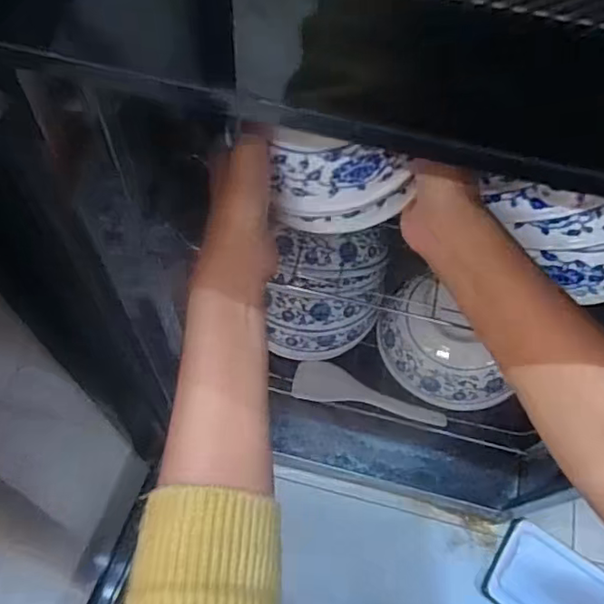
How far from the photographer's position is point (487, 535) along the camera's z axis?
0.750m

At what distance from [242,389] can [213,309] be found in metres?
0.048

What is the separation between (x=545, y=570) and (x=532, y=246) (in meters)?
0.466

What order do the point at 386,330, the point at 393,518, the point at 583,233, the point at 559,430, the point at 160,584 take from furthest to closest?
the point at 393,518, the point at 386,330, the point at 583,233, the point at 559,430, the point at 160,584

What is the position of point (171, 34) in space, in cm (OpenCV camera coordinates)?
(-6.5, -13.3, 28.1)

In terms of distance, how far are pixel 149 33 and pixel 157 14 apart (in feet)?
0.034

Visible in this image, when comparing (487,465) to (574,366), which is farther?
(487,465)

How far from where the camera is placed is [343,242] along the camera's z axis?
2.023 ft

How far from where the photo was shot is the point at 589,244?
1.392 feet

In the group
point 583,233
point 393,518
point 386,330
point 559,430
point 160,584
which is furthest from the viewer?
point 393,518

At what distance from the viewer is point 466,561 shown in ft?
2.399

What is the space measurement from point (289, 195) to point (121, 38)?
16.3 centimetres

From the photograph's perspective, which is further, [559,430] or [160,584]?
[559,430]

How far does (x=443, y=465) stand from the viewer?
729 millimetres

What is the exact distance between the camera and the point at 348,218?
42.2 centimetres

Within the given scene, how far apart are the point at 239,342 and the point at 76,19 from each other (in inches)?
7.03

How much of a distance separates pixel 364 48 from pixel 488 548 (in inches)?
24.89

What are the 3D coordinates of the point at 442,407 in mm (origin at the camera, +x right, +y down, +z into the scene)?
(161, 121, 659)

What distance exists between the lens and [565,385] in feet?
1.005

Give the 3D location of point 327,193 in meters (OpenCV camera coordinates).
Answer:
(0.018, -0.074, 0.391)

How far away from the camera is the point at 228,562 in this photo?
0.289 m

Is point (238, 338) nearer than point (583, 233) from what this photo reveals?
Yes

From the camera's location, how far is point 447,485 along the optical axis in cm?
73.0
